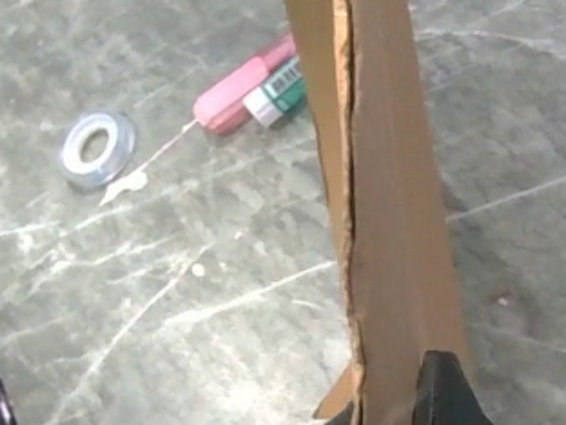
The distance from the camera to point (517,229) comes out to 355 millimeters.
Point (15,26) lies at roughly 607 millimeters from the camera.
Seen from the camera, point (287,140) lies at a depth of 445 millimeters.
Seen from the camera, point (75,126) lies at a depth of 523 millimeters.
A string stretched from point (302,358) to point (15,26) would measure 351 millimeters.
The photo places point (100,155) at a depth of 512 millimeters.
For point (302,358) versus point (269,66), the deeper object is point (269,66).
